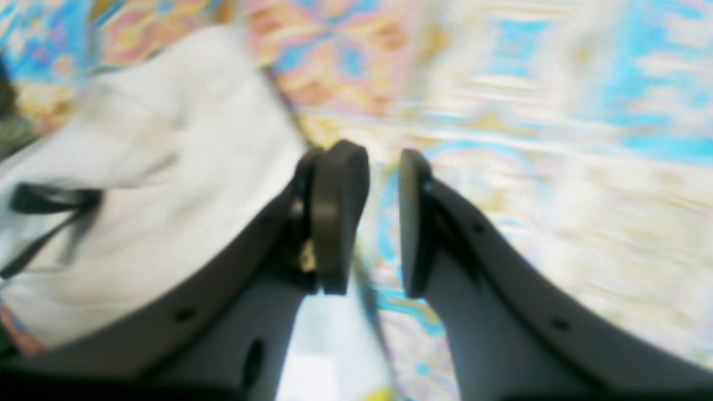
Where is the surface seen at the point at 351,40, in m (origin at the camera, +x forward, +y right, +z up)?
(0.170, -0.002, 0.079)

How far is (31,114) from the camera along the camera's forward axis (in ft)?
0.66

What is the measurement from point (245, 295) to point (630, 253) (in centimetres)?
19.2

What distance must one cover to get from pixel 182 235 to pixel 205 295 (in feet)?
0.50

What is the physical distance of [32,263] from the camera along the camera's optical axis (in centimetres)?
21.2

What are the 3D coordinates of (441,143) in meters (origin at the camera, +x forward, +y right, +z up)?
(0.173, 0.043, 0.029)

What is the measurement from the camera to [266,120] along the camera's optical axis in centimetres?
17.9

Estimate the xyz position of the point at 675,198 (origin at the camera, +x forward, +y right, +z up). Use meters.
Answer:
(0.164, 0.156, 0.001)

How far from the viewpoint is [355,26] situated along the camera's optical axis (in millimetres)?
169

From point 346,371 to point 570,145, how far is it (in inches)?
6.75

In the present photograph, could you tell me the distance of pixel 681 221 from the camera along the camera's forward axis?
16.5 centimetres

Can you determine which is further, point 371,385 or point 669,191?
point 371,385

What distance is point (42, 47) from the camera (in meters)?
0.19

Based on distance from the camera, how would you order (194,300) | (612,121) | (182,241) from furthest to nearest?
(182,241), (612,121), (194,300)

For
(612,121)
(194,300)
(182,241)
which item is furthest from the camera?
(182,241)

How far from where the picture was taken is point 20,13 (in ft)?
0.63

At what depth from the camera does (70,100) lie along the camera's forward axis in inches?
7.77

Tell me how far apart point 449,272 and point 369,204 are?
0.334 feet

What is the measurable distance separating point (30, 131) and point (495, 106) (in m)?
0.26

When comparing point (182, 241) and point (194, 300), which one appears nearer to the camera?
point (194, 300)

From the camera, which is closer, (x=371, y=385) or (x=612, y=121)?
(x=612, y=121)

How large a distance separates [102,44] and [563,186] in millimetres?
252

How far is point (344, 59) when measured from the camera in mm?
172
